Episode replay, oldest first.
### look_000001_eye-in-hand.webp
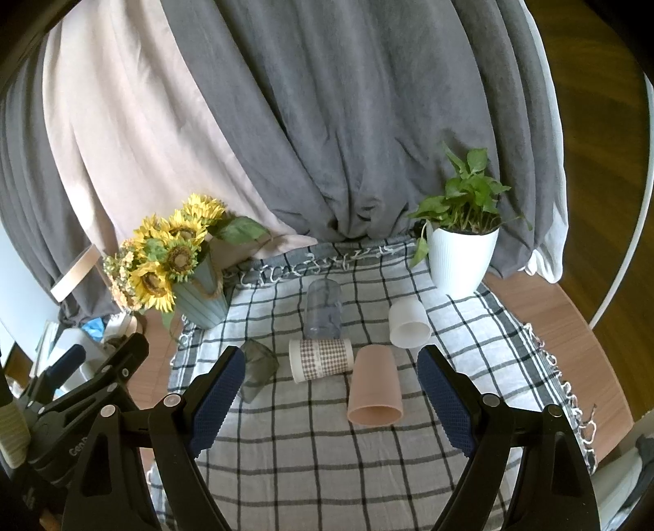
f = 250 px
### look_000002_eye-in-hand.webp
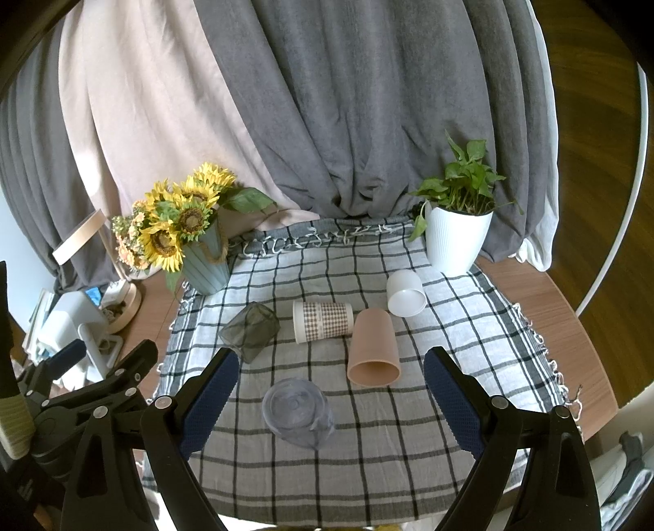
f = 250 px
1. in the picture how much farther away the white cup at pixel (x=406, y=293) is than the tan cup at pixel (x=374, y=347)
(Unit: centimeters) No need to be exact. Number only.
8
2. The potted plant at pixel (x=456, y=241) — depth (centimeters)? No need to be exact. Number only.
41
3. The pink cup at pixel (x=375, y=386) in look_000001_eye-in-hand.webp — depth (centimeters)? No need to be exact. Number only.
28
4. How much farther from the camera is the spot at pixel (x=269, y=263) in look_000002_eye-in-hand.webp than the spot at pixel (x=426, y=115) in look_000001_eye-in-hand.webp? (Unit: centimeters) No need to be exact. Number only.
23
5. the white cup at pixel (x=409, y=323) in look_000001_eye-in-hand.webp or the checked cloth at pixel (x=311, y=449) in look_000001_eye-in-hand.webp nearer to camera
checked cloth
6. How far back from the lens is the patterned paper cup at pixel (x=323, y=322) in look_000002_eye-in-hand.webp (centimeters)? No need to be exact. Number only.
37
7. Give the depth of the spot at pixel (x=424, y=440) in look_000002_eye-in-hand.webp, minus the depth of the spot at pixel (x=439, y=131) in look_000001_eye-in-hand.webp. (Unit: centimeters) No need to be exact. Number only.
-10
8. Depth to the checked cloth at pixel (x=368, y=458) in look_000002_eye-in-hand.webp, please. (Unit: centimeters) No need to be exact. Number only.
26
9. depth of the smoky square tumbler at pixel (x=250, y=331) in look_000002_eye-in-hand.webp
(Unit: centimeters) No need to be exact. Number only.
41
